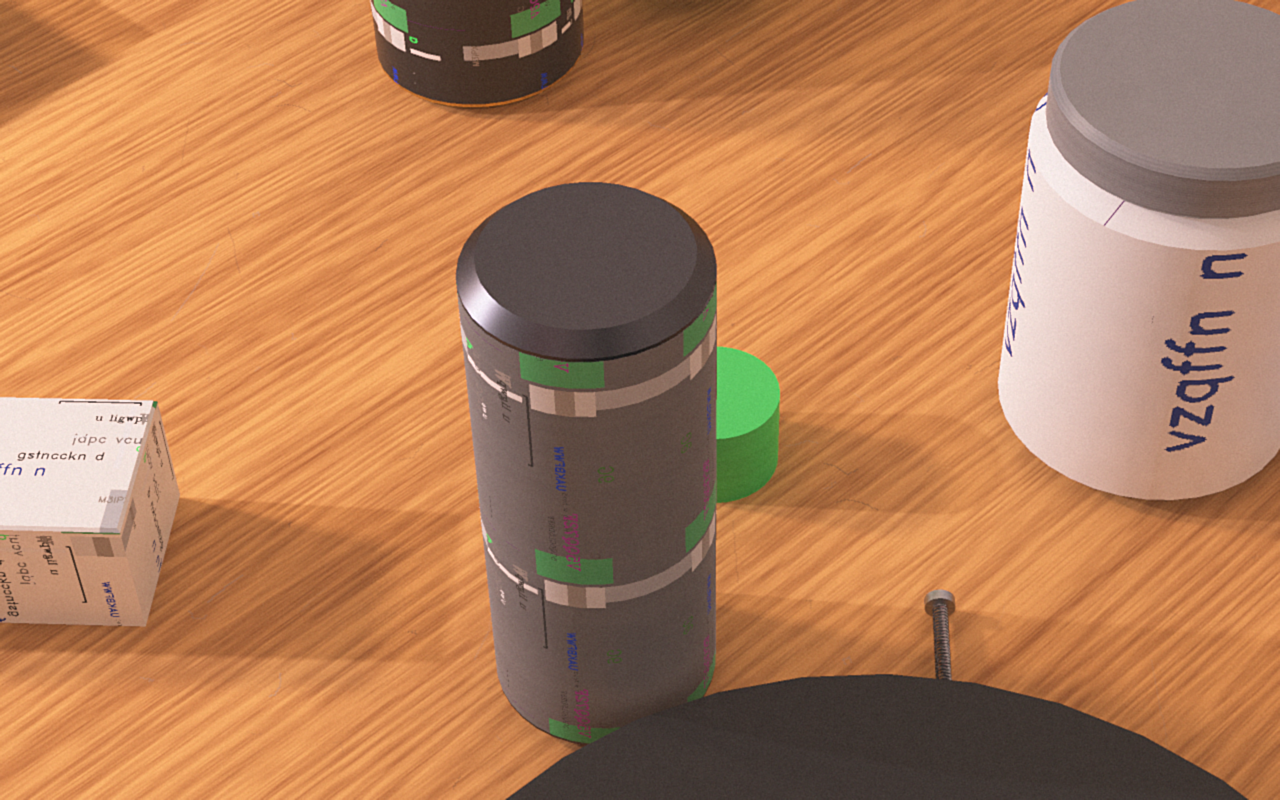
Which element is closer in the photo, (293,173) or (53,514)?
(53,514)

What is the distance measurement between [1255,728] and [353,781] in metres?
0.212

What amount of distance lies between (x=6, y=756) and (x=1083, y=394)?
27.5 cm

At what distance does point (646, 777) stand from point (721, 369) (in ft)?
0.408

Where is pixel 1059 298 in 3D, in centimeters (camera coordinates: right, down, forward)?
(10.2, -2.5, 55.5)

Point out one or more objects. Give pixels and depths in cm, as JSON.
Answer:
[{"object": "jar", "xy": [1151, 253], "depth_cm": 52.7}, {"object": "bolt", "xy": [940, 613], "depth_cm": 55.8}]

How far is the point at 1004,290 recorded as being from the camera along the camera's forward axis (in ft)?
2.126

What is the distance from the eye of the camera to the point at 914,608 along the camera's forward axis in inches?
22.31

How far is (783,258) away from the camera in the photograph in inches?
25.97

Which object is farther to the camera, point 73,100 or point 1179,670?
point 73,100

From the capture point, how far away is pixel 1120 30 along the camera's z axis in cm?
54.9

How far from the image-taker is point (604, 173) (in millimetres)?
689

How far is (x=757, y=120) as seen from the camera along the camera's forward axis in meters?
0.705

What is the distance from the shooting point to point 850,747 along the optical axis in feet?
1.703

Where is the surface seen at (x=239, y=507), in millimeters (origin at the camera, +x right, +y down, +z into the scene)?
(-104, 28, 595)

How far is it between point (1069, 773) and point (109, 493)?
0.235 m

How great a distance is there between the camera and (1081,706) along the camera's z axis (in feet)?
1.786
